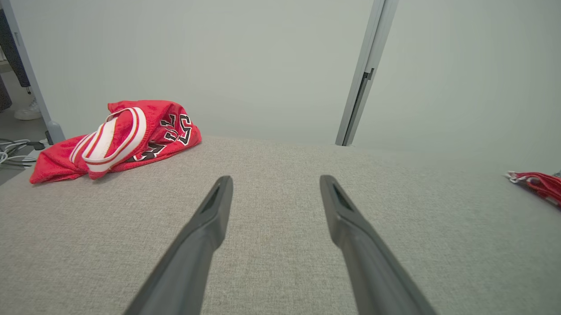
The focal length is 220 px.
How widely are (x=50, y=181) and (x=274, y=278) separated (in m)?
0.31

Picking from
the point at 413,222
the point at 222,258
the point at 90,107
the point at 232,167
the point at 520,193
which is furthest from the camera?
the point at 90,107

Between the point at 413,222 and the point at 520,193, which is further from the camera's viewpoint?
the point at 520,193

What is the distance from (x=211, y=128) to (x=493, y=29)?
92.0 centimetres

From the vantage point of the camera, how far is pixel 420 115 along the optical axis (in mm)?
754

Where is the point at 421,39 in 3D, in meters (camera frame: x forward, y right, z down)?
(0.632, 0.416, -0.348)

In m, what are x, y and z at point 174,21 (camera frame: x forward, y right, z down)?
(0.575, -0.283, -0.364)

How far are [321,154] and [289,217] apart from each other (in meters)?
0.19

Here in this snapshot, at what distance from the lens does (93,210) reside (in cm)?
24.0

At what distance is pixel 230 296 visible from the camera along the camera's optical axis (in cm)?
18.0

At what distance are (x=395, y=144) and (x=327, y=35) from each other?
18.16 inches

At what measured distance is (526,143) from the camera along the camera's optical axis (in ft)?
2.68

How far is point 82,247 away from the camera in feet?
0.66

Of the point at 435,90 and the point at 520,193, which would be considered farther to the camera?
the point at 435,90

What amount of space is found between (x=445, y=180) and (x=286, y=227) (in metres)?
0.32

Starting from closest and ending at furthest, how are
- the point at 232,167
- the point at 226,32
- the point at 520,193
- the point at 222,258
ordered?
the point at 222,258 < the point at 232,167 < the point at 520,193 < the point at 226,32

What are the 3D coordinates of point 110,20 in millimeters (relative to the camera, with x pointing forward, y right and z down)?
(561, -451, -365)

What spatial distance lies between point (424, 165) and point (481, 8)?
1.818ft

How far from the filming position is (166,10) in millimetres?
560

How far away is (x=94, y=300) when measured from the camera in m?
0.17

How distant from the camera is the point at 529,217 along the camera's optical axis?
1.021 ft

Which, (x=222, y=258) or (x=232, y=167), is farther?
(x=232, y=167)

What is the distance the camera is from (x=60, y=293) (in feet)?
0.55
